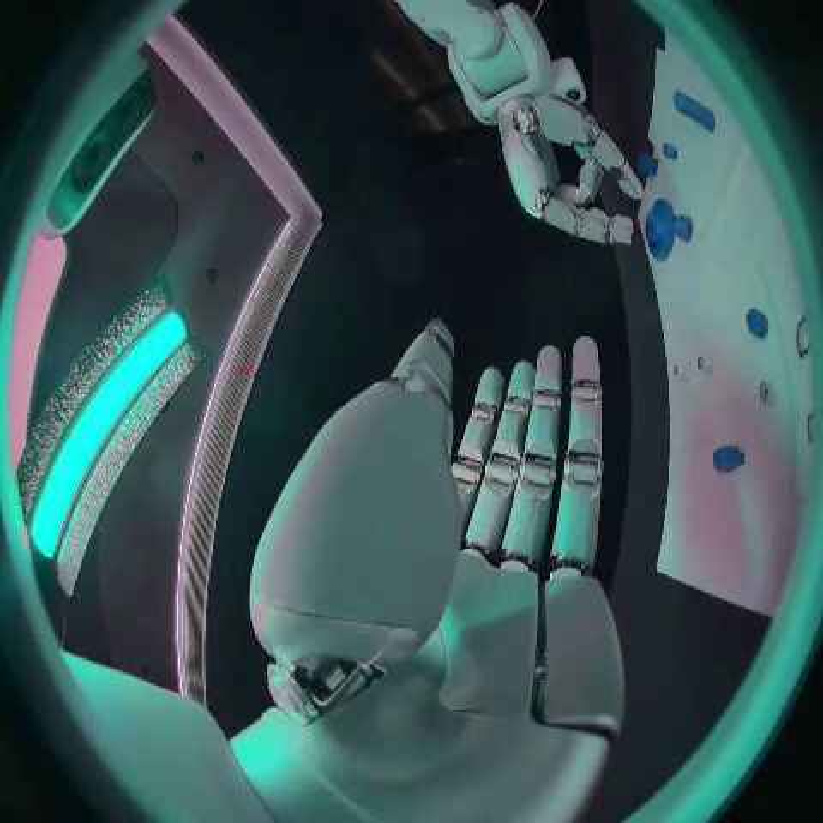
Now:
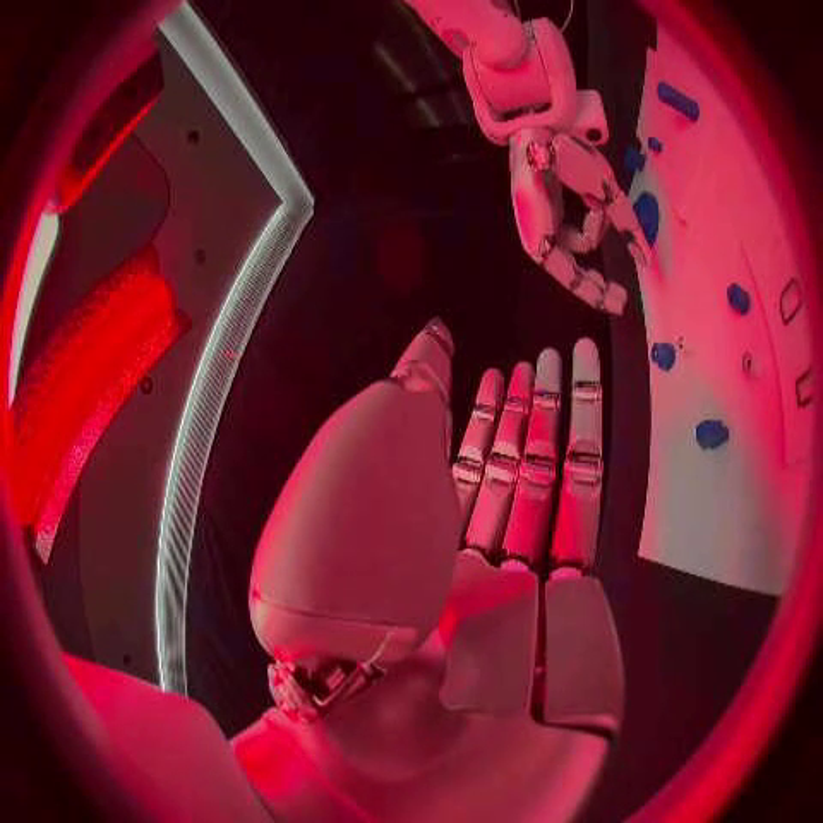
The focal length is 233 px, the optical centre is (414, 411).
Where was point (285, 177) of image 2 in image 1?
[292, 192]
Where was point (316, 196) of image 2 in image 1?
[324, 208]
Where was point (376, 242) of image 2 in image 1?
[386, 252]
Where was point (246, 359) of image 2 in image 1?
[260, 373]
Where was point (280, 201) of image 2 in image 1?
[288, 216]
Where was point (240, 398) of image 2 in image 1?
[257, 413]
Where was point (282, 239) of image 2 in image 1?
[292, 253]
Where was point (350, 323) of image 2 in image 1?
[364, 335]
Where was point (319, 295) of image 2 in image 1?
[332, 308]
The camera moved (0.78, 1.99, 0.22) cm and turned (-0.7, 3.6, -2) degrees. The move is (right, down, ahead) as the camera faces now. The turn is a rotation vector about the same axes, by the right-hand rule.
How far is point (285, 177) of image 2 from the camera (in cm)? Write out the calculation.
Same point in image 1: (292, 192)
Lens distortion: too large to triangulate
Estimated depth ≈ 108.6 cm
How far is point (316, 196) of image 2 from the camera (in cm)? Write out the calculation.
Same point in image 1: (324, 208)
Lens distortion: too large to triangulate
Estimated depth ≈ 129.6 cm
